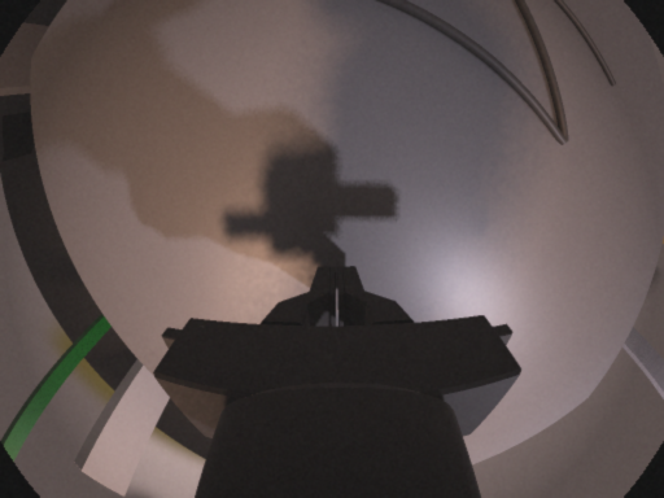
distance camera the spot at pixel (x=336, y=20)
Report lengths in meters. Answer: 0.070 meters
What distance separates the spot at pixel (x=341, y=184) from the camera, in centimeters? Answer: 10.1 centimeters
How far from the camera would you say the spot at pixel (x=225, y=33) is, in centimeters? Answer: 7.0 centimeters
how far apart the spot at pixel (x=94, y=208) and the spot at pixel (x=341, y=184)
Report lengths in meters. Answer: 0.169 meters
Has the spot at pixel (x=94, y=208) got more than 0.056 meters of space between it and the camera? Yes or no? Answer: yes
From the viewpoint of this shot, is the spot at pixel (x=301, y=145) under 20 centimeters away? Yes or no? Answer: yes
